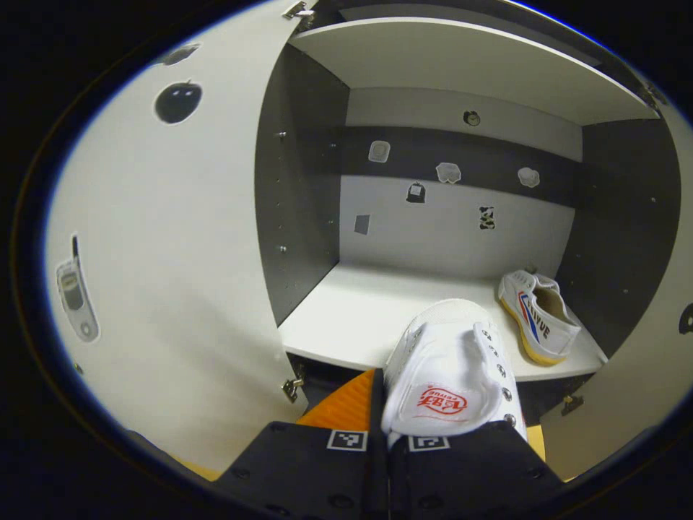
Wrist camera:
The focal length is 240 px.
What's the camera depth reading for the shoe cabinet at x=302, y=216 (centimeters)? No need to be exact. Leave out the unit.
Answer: 32
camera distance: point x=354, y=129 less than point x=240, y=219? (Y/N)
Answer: N
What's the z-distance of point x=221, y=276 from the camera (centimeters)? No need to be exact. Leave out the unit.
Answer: 18
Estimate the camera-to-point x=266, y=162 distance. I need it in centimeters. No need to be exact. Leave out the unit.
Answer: 21
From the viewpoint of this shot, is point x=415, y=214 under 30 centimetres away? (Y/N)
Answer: N
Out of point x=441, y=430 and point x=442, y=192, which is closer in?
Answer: point x=441, y=430
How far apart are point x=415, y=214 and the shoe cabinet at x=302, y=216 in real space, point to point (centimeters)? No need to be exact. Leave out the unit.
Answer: 22
